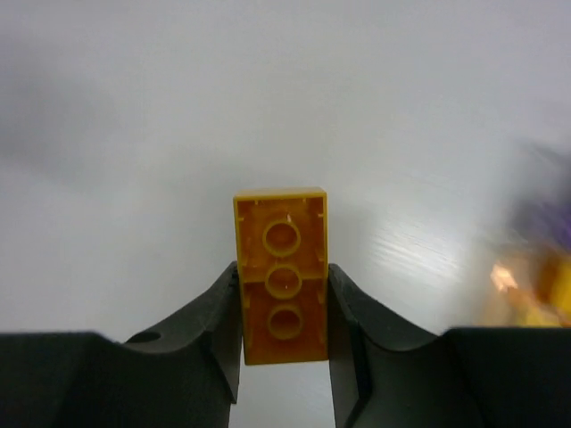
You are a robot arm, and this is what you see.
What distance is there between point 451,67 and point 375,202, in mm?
130
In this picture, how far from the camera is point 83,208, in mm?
346
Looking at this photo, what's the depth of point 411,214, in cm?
29.1
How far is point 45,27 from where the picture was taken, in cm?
36.5
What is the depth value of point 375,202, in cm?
29.6
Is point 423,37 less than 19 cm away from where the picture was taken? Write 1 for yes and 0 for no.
0
